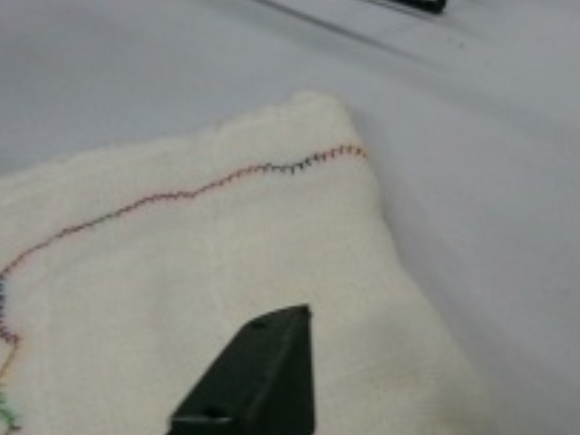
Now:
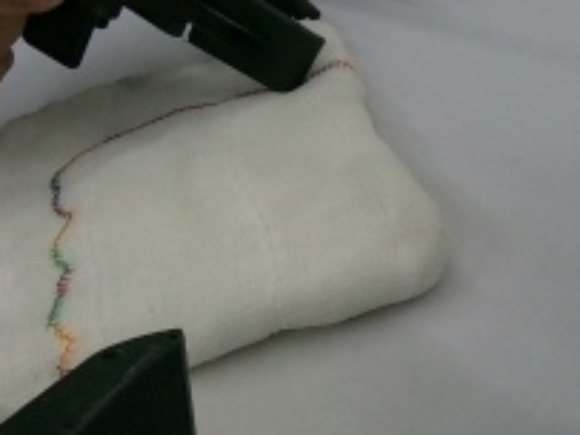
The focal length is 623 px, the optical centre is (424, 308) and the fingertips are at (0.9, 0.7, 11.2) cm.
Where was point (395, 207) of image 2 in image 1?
[434, 384]
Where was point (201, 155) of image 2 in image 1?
[180, 272]
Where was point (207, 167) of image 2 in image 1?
[187, 290]
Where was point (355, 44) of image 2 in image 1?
[365, 118]
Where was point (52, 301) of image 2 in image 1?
out of view
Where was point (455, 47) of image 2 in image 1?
[483, 127]
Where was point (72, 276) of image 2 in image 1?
out of view
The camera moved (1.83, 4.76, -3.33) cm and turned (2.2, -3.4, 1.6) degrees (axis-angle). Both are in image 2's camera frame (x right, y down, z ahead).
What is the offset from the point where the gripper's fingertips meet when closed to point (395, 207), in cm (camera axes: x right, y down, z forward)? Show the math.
Same point in image 1: (434, 384)
Lens distortion: small
Corrected for the turn = (434, 384) rotated by (-2.2, 3.4, -1.6) degrees = (474, 408)
Parallax in y = 408 - 207 = 201 px
Pixels from centre = 408 - 308 = 100 px
Depth = (focal length * move down - pixels from centre * move ahead) / parallax = (623 * 4.76 - 100 * (-3.33)) / 201 = (2965.48 - (-333)) / 201 = 3298.48 / 201 = 16.4 cm
Right of the camera = (x - centre x) * depth / focal length = (395 - 424) * 16.4 / 623 = -0.8 cm
Down from the camera = (y - centre y) * depth / focal length = (207 - 308) * 16.4 / 623 = -2.7 cm
Offset = (right, down, depth) - fingertips = (-0.8, -2.7, 16.4) - (0.9, 0.7, 11.2) = (-1.7, -3.4, 5.2) cm
If I closed now, would that point be between the fingertips? no
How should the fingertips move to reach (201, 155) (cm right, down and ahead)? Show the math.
Same point in image 1: (180, 272)
Lens distortion: small
Corrected for the turn = (180, 272) rotated by (-2.2, 3.4, -1.6) degrees = (221, 303)
Parallax in y = 303 - 155 = 148 px
Pixels from centre = 303 - 308 = -5 px
Depth = (focal length * move down - pixels from centre * move ahead) / parallax = (623 * 4.76 - (-5) * (-3.33)) / 148 = (2965.48 - 16.65) / 148 = 2948.83 / 148 = 19.9 cm
Right of the camera = (x - centre x) * depth / focal length = (201 - 424) * 19.9 / 623 = -7.1 cm
Down from the camera = (y - centre y) * depth / focal length = (155 - 308) * 19.9 / 623 = -4.9 cm
Offset = (right, down, depth) - fingertips = (-7.1, -4.9, 19.9) - (0.9, 0.7, 11.2) = (-8.0, -5.6, 8.7) cm
If I closed now, would that point be between the fingertips? no
